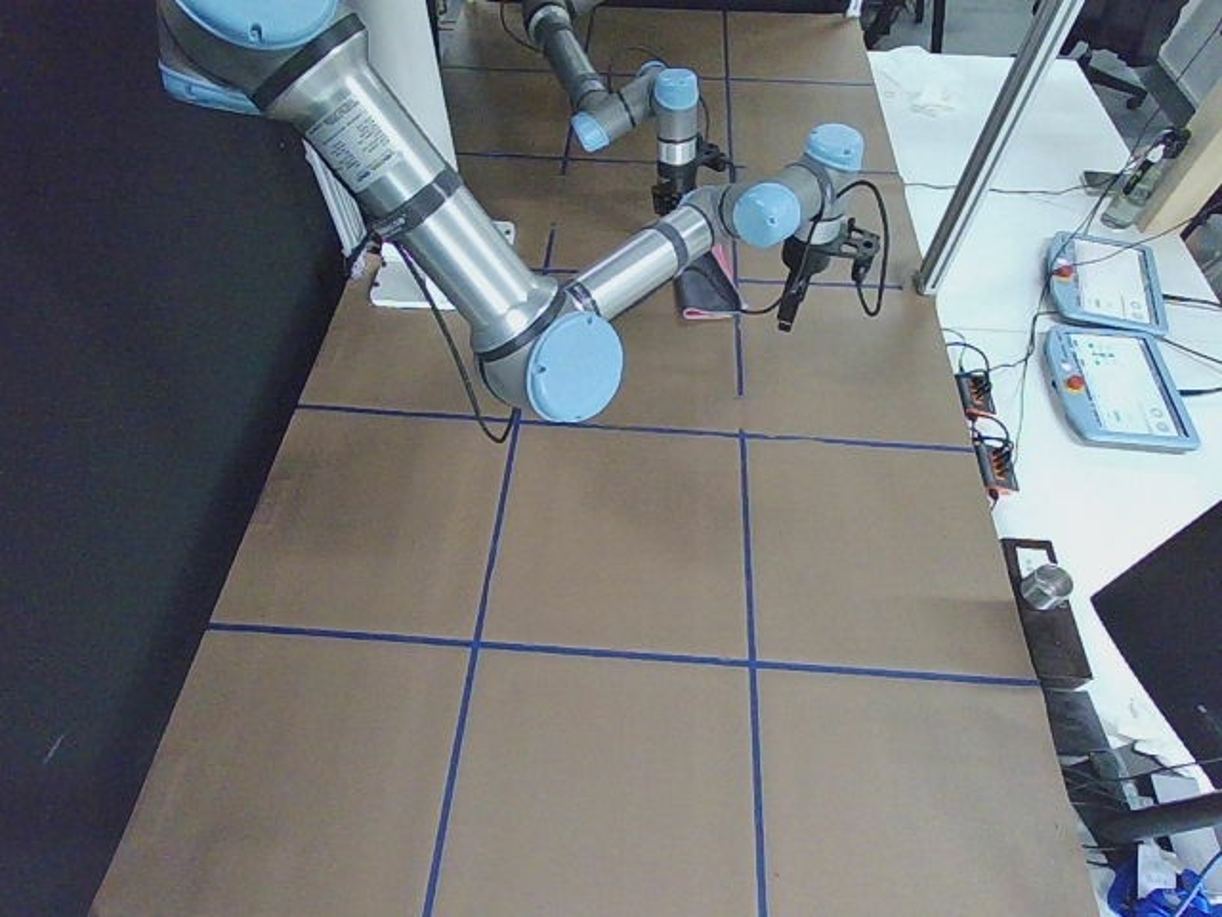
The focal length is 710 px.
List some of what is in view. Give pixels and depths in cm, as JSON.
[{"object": "black monitor", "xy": [1163, 614], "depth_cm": 88.2}, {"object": "aluminium frame post", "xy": [1049, 37], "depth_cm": 101.8}, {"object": "metal cup", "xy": [1041, 589], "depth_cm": 107.9}, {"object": "black tray", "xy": [1053, 635], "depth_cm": 106.9}]
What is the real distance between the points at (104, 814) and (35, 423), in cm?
58.9
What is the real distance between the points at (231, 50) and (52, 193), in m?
0.400
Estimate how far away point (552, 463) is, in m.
1.203
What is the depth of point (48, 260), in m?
0.783
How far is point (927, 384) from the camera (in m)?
1.305
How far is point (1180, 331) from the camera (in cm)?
152.7
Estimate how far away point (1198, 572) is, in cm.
82.1
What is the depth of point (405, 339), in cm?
137.2
